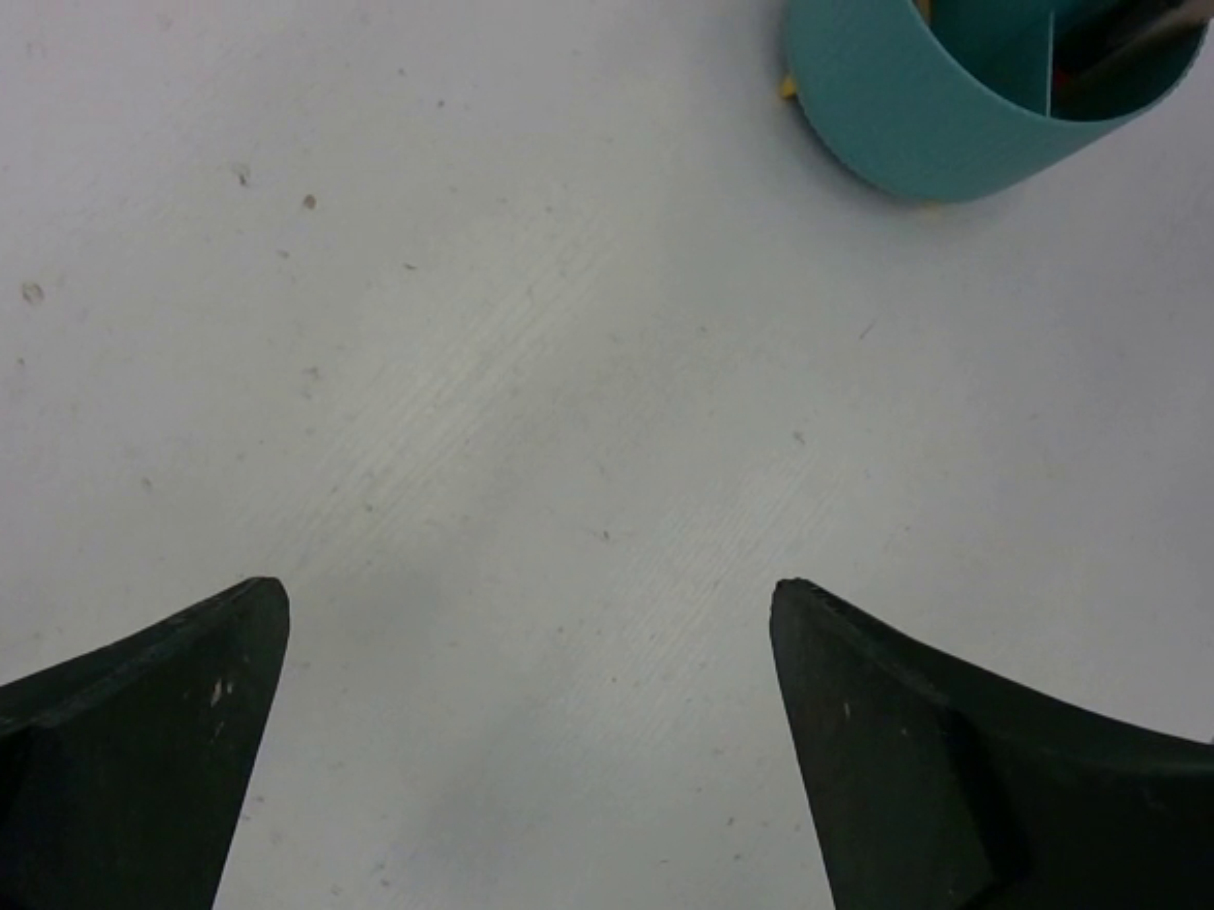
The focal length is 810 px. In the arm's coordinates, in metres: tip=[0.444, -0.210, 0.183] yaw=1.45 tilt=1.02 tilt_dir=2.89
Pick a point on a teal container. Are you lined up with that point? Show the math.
Teal container: at (925, 125)
Where the gripper would land if it went straight down: (449, 599)
Error right in the picture ≈ 0.176 m
Error up in the picture ≈ 0.184 m
Picture right, in the arm's axes = (cos(yaw), sin(yaw)) = (cos(1.45), sin(1.45)) = (0.121, 0.993)
Picture up, in the arm's axes = (-sin(yaw), cos(yaw)) = (-0.993, 0.121)
Move = error right × picture right + error up × picture up = 0.176 × (0.121, 0.993) + 0.184 × (-0.993, 0.121) = (-0.161, 0.197) m
New position = tip + move = (0.444, -0.210) + (-0.161, 0.197) = (0.283, -0.013) m
Distance to move = √((-0.161)² + 0.197²) = 0.254 m
Lined up (within 0.02 m)? 0.254 ≥ 0.02, so no
